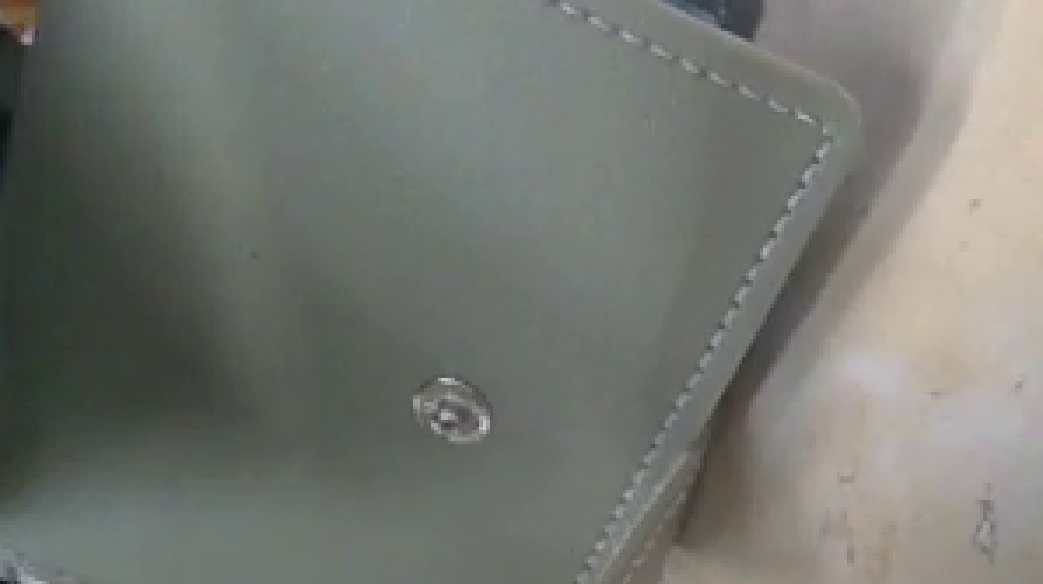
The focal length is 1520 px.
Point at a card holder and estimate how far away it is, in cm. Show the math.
Pixel: (428, 169)
Edges: (21, 105), (710, 418)
Size in pixels = sqrt((710 - 21)^2 + (418 - 105)^2) = 757 px
Real size ≈ 7.8 cm
Distance = focal length * real size / size in pixels = 1520 * 7.8 / 757 = 15.7 cm
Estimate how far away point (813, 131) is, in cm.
14.3
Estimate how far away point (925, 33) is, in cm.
15.1
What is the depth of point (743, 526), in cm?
17.3
